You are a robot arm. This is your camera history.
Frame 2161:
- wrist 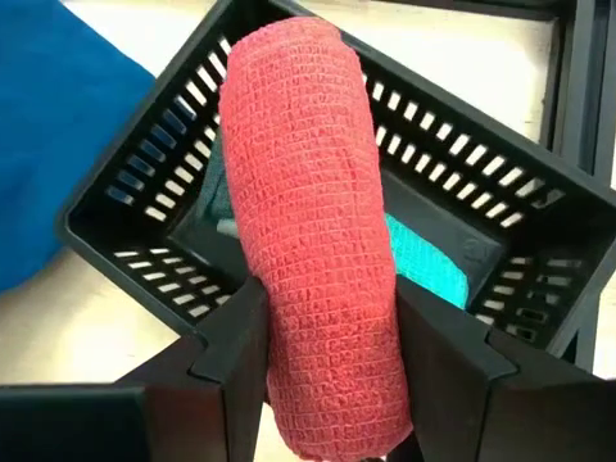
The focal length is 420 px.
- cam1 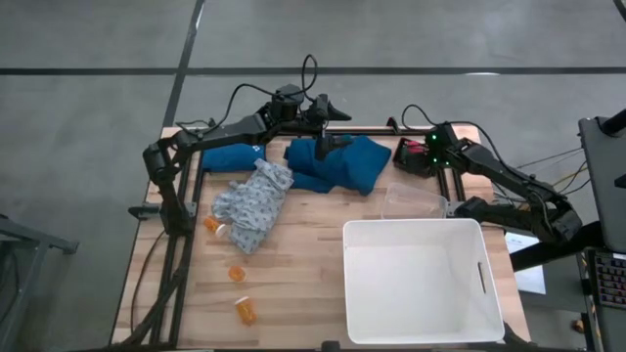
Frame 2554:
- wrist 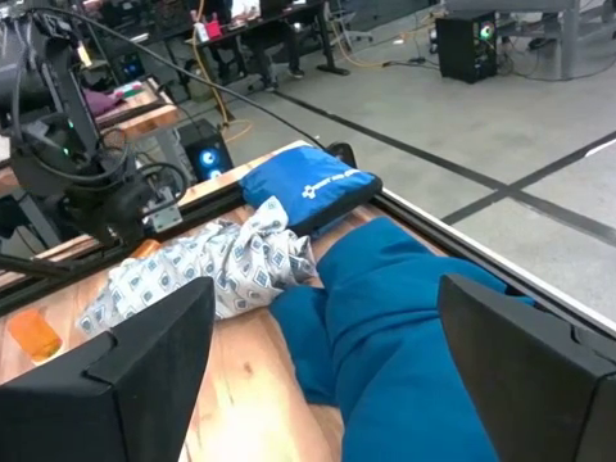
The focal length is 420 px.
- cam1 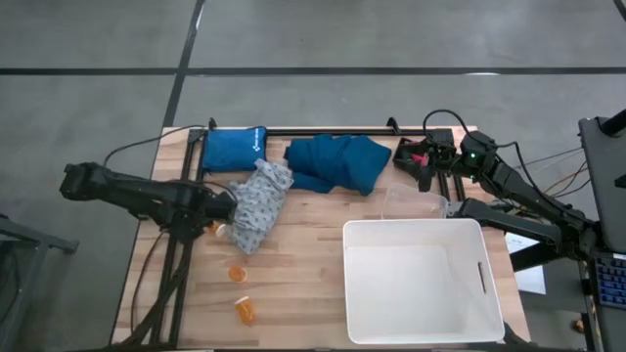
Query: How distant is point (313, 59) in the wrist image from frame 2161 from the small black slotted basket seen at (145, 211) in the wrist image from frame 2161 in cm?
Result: approx. 10.1 centimetres
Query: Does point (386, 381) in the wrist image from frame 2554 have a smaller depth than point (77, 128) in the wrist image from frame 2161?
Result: no
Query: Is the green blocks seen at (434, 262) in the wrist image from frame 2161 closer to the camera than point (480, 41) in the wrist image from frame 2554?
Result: yes
